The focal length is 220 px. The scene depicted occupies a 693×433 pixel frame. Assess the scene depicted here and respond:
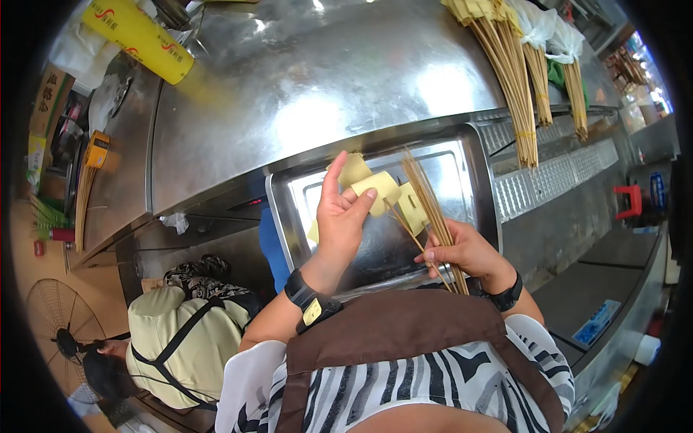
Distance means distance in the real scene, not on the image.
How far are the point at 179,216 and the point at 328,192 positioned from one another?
0.394 meters

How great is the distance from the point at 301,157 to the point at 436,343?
0.363 meters

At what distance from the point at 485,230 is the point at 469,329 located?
0.242m

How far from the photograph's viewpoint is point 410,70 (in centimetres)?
29.4

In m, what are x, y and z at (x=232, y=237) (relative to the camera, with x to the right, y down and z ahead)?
(-0.623, 0.152, 1.078)

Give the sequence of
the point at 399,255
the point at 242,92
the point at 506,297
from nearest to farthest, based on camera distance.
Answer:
1. the point at 506,297
2. the point at 242,92
3. the point at 399,255

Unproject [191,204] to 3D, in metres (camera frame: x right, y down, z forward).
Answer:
(-0.340, -0.012, 0.396)

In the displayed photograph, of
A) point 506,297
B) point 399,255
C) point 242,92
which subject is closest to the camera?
point 506,297

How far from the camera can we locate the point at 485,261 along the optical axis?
25.6cm

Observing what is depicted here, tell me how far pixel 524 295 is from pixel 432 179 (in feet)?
0.869

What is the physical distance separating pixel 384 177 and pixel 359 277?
0.205 meters

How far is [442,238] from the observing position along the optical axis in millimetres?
296

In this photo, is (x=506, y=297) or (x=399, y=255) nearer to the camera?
(x=506, y=297)

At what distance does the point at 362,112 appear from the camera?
29.6 centimetres

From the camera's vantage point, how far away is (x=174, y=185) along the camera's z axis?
0.332 meters

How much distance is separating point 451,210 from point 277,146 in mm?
323

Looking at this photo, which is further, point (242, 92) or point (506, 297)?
point (242, 92)

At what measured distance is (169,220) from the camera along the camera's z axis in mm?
398

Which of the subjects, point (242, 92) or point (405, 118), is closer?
point (405, 118)

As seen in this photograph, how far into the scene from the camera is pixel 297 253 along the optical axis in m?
0.383

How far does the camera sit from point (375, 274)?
409mm

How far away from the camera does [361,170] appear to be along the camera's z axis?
38.0cm

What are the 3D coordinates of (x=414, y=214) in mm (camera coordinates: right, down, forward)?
(113, 9, 372)
